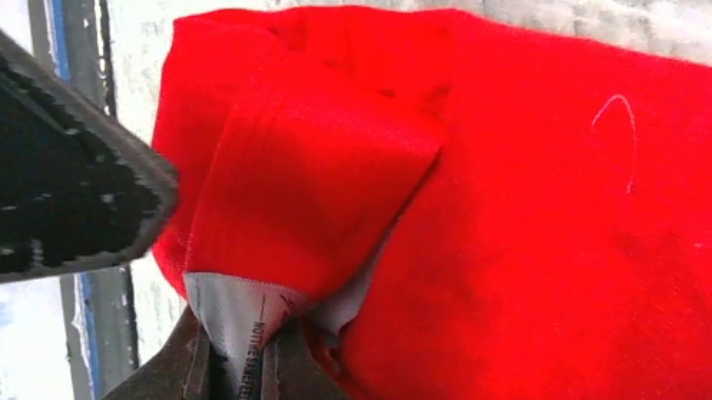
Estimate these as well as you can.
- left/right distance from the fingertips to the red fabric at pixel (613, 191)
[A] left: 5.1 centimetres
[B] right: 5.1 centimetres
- [B] right: 5.1 centimetres
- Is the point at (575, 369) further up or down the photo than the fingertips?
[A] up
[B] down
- [B] down
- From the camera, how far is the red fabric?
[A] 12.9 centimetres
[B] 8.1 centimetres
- [B] 8.1 centimetres
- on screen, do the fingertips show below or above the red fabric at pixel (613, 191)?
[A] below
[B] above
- [A] below
